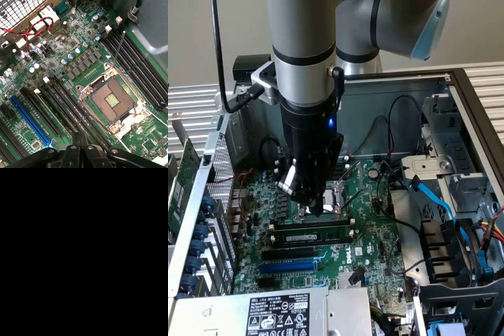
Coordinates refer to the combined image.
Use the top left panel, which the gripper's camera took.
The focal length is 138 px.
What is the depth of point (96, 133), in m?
0.211
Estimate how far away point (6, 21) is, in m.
0.161
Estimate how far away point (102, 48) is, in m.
0.214
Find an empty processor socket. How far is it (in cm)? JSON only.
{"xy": [112, 99], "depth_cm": 21.3}
